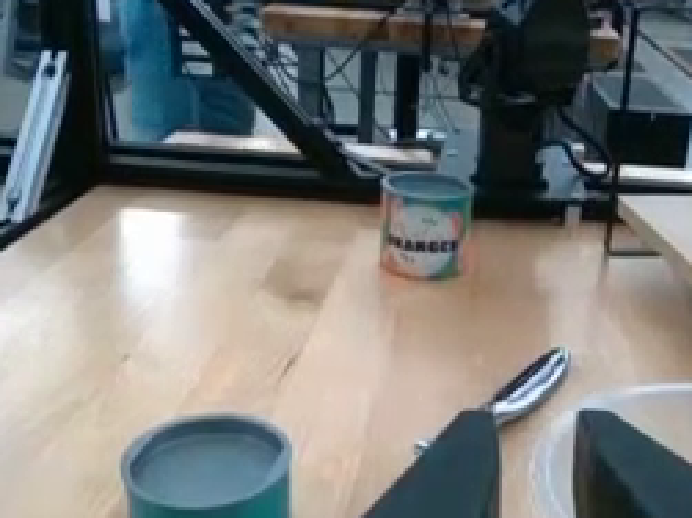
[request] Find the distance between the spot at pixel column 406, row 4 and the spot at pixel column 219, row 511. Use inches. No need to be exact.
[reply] That's roughly 70 in.
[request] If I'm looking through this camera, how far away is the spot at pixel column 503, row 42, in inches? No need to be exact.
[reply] Depth: 27 in.
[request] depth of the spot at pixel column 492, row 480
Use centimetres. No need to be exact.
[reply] I'd say 8 cm.
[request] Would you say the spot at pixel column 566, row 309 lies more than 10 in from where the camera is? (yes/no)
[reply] Yes
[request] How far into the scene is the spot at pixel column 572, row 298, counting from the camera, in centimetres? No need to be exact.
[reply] Somewhere near 58 cm.
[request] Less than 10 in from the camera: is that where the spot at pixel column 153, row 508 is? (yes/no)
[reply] No
